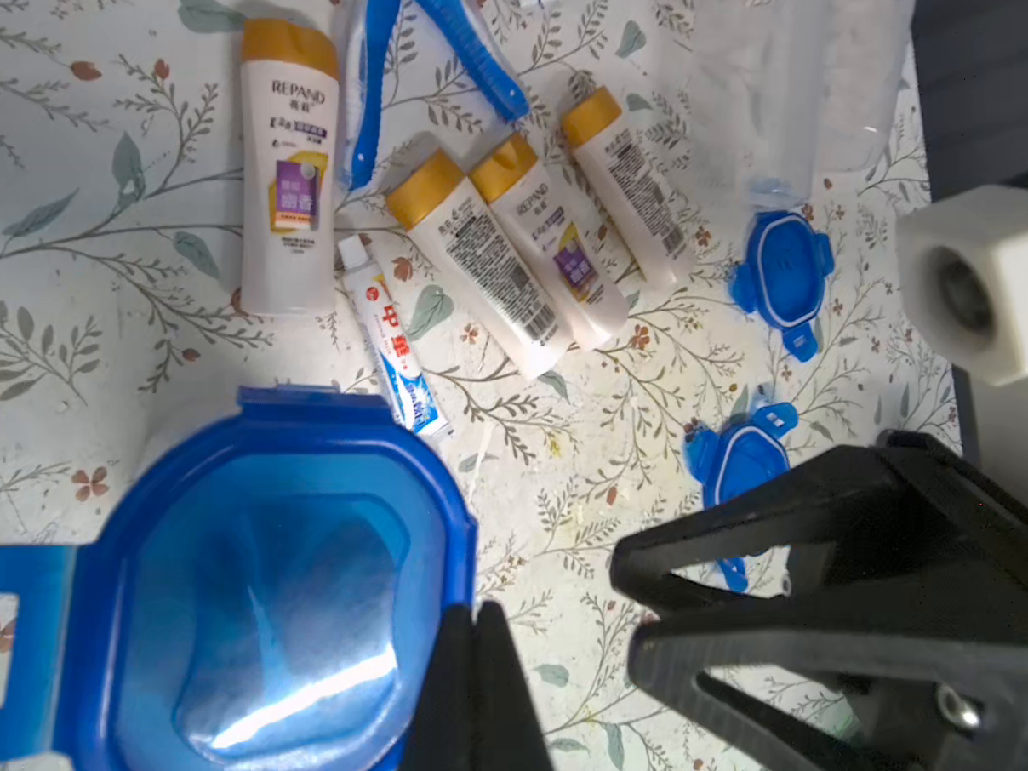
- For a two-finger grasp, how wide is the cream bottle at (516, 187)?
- 0.034 m.
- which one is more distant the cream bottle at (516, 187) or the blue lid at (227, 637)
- The cream bottle.
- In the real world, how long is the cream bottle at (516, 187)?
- 0.116 m.
